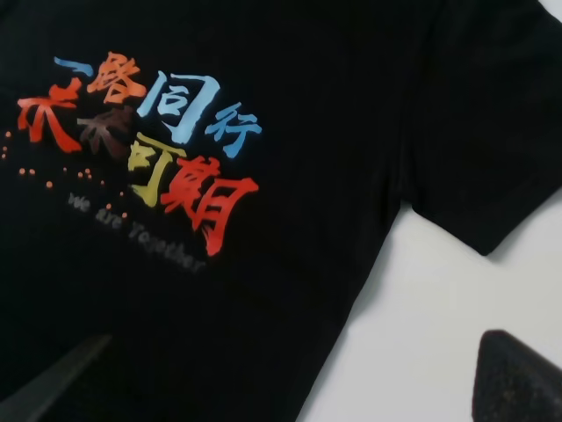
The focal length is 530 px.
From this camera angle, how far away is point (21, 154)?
445mm

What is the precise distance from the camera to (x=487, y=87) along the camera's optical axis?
1.318ft

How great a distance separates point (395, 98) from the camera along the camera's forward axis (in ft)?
1.34

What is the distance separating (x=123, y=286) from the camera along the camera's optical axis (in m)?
0.40

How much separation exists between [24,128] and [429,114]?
0.33m

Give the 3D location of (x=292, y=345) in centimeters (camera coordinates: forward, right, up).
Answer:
(37.1, 0.7, -9.3)

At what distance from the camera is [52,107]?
17.79 inches

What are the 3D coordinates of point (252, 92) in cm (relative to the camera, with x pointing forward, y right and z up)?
(43.1, -2.5, 9.6)

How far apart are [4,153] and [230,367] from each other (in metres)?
0.26

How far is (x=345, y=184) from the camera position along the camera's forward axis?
39.8 centimetres

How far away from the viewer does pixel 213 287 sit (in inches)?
15.41

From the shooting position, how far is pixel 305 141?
16.24 inches

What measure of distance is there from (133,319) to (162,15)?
260 mm

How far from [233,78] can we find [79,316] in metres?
0.22

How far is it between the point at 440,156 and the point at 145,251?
9.07 inches

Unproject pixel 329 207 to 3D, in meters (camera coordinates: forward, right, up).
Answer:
(0.395, 0.034, 0.004)

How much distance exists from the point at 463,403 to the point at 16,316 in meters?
0.33

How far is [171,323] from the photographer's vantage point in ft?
1.27
